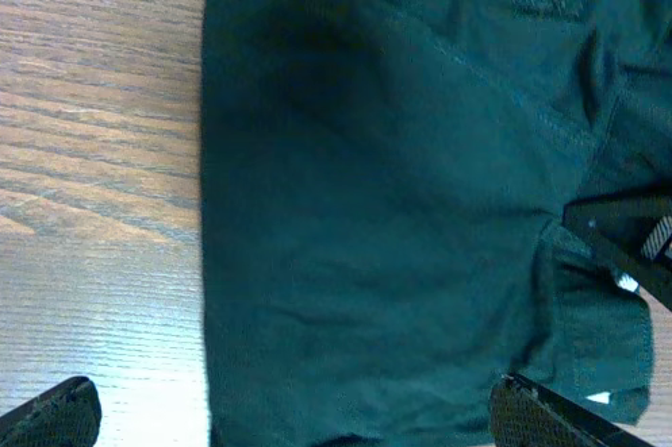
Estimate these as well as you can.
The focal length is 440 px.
Question: What forward distance along the tool axis separates the fingertips from the black cloth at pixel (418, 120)? Measure in centimetres. Just the number.
Answer: 19.9

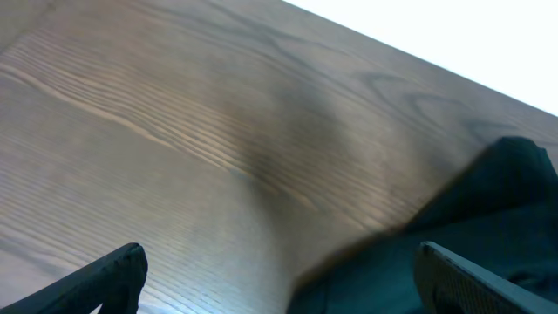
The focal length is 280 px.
Question: What forward distance along the tool axis separates the fingertips from the black cloth at pixel (512, 249)? Measure in centimetres. Just the number.
Answer: 19.7

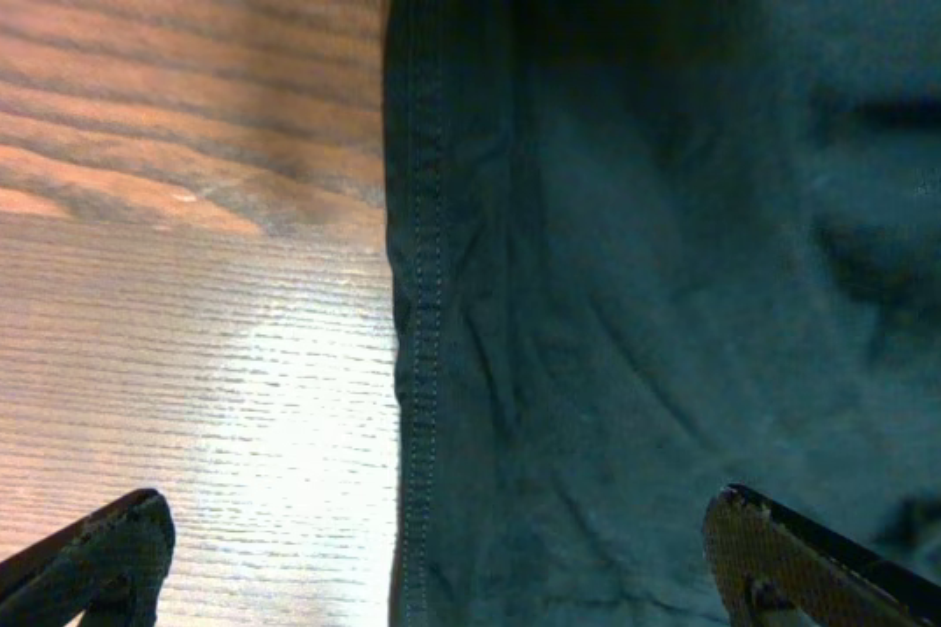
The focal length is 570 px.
Question: What forward distance along the tool axis separates the fingertips from the black cloth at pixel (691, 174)? Measure in centimetres. Just the number.
Answer: 12.0

